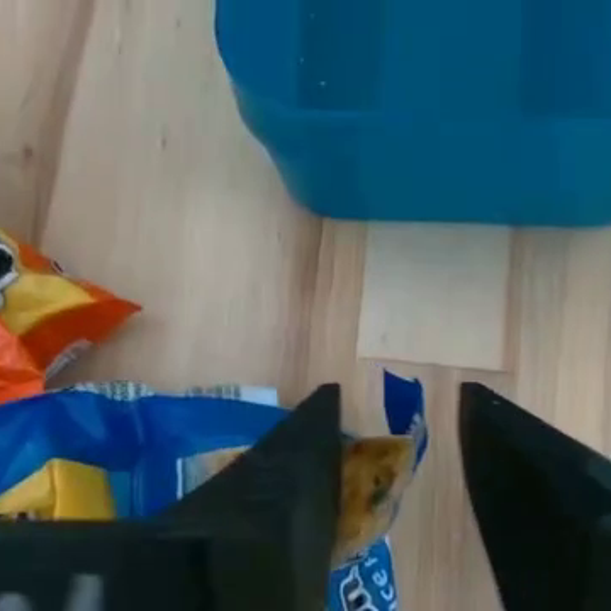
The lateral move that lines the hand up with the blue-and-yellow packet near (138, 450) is 5 cm to the left.
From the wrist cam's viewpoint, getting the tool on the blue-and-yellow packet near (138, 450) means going down.
